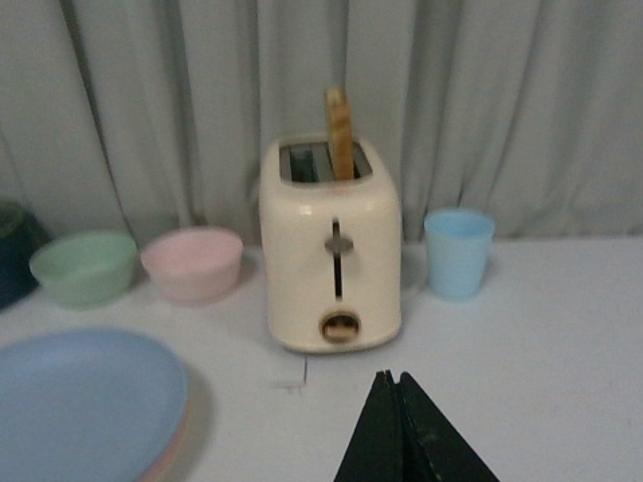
Looking at this photo, is point column 48, row 228 farther from the camera than point column 278, row 148? Yes or no?
Yes
Find the distance between point column 355, row 102 and the camera. A rough figure will do.
Approx. 61 centimetres
What depth would a depth sensor at the camera report for point column 51, row 149? A rough figure will do.
Approx. 64 centimetres
